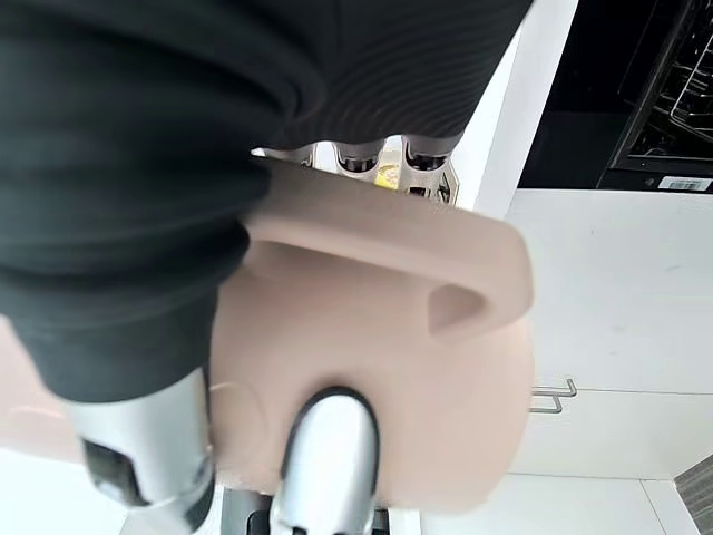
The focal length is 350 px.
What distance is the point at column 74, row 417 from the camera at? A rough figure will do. about 3 inches
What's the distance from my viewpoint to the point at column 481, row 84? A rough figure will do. about 3 inches
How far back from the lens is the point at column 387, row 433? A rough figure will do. about 4 inches
